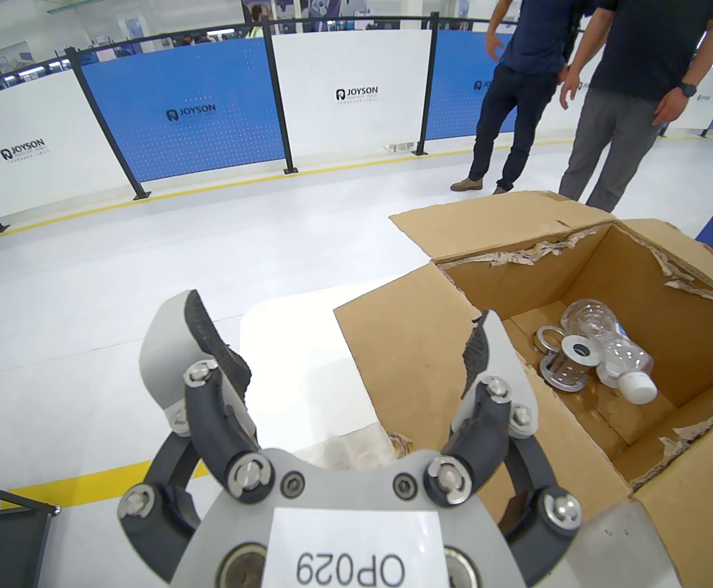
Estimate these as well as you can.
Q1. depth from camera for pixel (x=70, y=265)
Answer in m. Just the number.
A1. 1.74

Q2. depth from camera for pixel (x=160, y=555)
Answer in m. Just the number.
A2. 0.06

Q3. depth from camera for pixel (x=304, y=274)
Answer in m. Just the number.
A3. 1.55

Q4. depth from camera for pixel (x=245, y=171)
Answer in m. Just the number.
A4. 2.64

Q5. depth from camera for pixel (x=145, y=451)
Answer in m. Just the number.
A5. 0.95

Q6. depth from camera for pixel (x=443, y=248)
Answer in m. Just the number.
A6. 0.30

